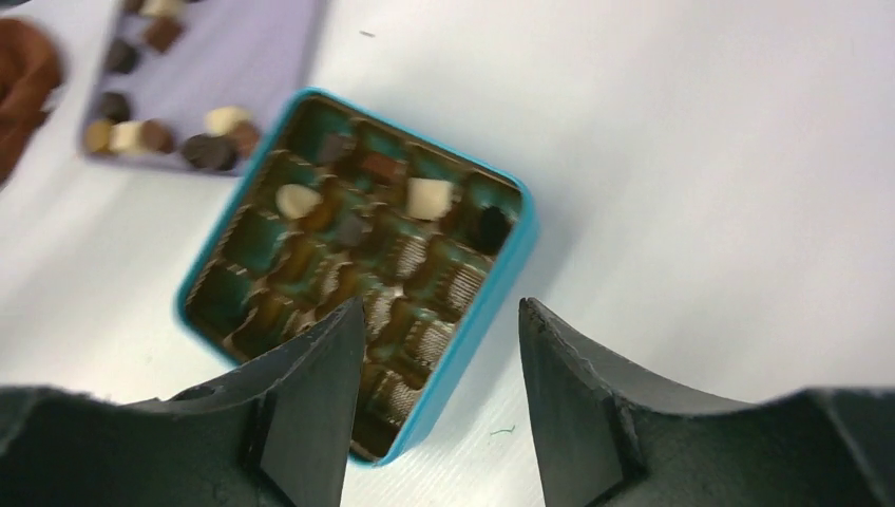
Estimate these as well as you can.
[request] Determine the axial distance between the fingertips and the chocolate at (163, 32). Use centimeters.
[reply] roughly 33.3 cm
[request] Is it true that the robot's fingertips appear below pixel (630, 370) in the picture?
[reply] no
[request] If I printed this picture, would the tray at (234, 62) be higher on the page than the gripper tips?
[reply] yes
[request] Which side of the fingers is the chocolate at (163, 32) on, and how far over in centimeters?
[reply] left by 25.4 cm
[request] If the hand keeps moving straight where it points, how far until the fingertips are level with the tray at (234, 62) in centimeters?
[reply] roughly 29.7 cm
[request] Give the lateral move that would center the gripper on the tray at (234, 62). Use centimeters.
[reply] left by 18.2 cm
